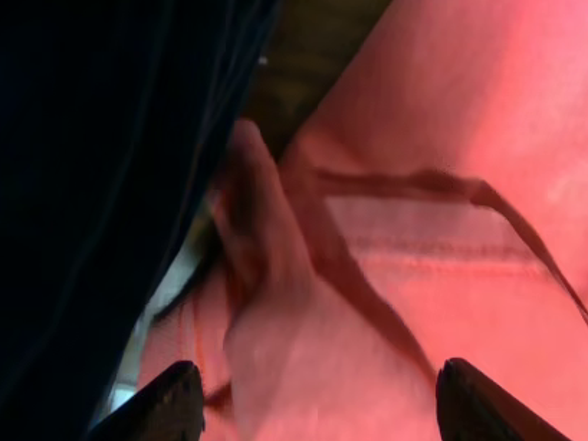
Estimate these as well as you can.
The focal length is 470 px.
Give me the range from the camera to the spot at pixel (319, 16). 13.9 cm.
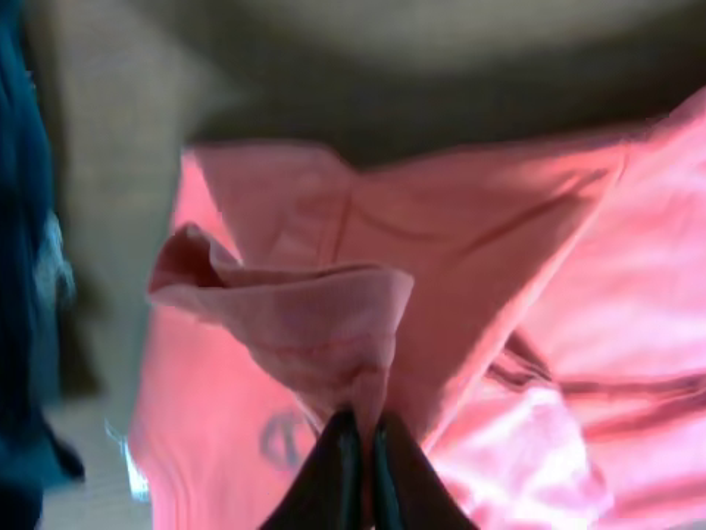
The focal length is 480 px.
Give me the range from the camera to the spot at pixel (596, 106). 25.5 cm.
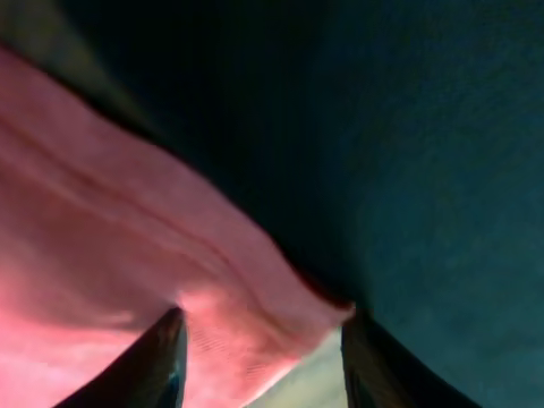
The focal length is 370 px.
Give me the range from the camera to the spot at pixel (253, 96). 6.8 cm.
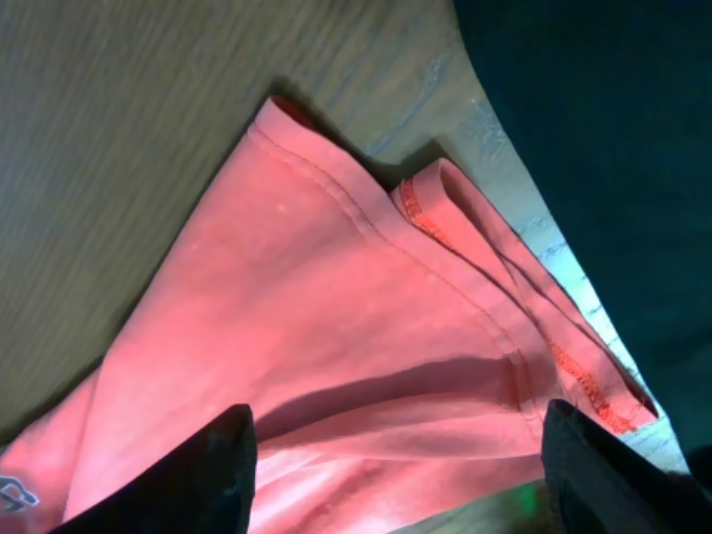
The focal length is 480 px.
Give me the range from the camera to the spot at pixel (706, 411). 19.6 cm.
